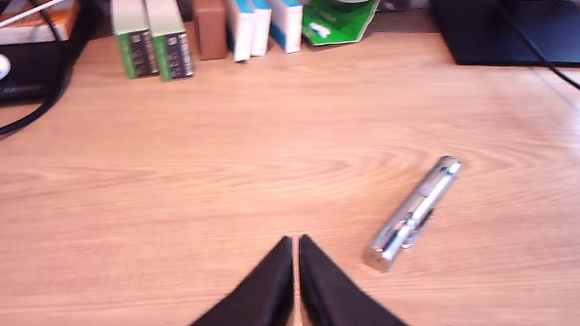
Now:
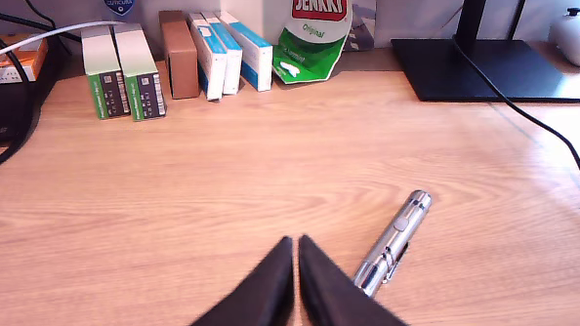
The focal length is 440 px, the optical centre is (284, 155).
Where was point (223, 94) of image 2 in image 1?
[251, 55]
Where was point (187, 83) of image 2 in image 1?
[215, 43]
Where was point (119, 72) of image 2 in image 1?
[147, 32]
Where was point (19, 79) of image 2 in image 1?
[52, 38]
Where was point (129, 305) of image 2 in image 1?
[153, 258]
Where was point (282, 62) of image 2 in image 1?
[312, 23]
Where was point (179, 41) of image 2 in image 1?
[207, 0]
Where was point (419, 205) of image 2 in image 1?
[447, 171]
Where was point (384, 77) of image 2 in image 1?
[419, 39]
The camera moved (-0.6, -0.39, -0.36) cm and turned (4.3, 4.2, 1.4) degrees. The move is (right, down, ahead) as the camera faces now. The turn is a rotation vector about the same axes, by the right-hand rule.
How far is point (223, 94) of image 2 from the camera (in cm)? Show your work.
In image 1: (251, 55)
Lens distortion: small
With the camera's turn undone = (251, 55) rotated by (-4.3, -4.2, -1.4) degrees = (217, 90)
Shift in x = 217 - 223 = -6 px, too small to triangulate
Estimated depth: about 50.0 cm
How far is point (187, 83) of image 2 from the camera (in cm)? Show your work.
In image 1: (215, 43)
Lens distortion: small
With the camera's turn undone = (215, 43) rotated by (-4.3, -4.2, -1.4) degrees = (181, 78)
Shift in x = 181 - 187 = -6 px, too small to triangulate
Estimated depth: about 48.2 cm
